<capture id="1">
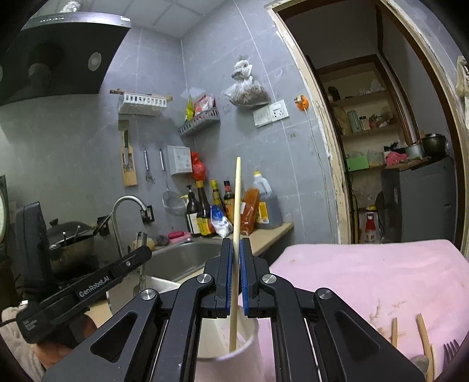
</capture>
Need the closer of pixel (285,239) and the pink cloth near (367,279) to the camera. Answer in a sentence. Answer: Between pixel (285,239) and the pink cloth near (367,279), the one closer to the camera is the pink cloth near (367,279).
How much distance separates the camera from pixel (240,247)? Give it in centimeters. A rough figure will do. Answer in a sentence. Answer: Measured from the camera, pixel (240,247) is 12 cm away.
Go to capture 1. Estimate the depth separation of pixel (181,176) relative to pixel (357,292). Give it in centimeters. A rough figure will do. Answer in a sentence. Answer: Pixel (181,176) is more remote from the camera than pixel (357,292) by 79 cm.
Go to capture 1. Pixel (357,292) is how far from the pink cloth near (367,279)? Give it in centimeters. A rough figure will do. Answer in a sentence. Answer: Between the pink cloth near (367,279) and pixel (357,292), the distance is 4 cm.
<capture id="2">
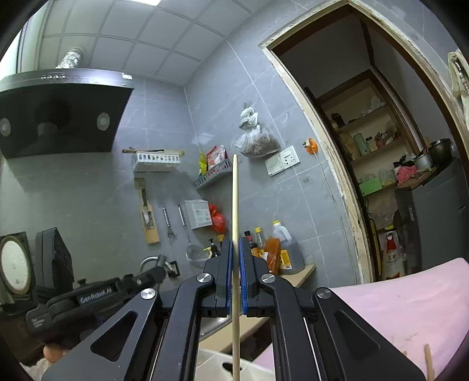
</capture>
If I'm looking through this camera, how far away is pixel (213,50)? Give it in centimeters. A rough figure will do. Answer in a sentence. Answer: From the lens, pixel (213,50) is about 108 cm away.
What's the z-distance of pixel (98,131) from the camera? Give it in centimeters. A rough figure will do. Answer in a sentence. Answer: In this image, the depth of pixel (98,131) is roughly 61 cm.
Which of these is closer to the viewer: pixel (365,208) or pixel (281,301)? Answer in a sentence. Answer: In the comparison between pixel (365,208) and pixel (281,301), the closer to the camera is pixel (281,301).
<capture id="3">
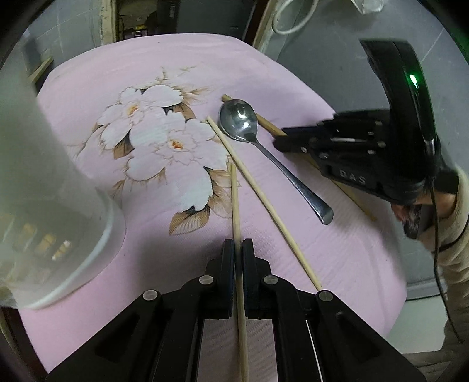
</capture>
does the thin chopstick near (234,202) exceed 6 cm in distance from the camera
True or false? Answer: true
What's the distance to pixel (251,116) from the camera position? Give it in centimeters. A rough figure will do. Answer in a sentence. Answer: From the look of it, pixel (251,116) is 17 cm from the camera.
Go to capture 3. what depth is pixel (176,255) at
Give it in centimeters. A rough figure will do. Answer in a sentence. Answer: From where the picture was taken, pixel (176,255) is about 11 cm away.
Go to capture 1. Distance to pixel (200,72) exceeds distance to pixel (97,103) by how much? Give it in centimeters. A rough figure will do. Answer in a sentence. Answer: The depth offset of pixel (200,72) relative to pixel (97,103) is 36 cm.
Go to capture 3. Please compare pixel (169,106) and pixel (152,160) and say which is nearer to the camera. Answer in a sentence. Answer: Of pixel (169,106) and pixel (152,160), the camera is closer to pixel (152,160).
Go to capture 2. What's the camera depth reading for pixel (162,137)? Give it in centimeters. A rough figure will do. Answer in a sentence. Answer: The distance between the lens and pixel (162,137) is 106 cm.
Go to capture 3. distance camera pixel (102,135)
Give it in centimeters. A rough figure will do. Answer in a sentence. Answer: The distance from the camera to pixel (102,135) comes out to 13 cm.
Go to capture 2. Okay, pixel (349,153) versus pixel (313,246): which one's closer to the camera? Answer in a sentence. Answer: Between pixel (349,153) and pixel (313,246), the one more in the foreground is pixel (313,246).
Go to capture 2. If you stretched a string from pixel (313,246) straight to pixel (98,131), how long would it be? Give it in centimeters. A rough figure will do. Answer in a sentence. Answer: In the real scene, pixel (313,246) and pixel (98,131) are separated by 111 cm, point to point.
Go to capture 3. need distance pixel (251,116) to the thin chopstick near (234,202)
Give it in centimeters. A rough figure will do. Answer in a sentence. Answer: The distance from pixel (251,116) to the thin chopstick near (234,202) is 9 cm.
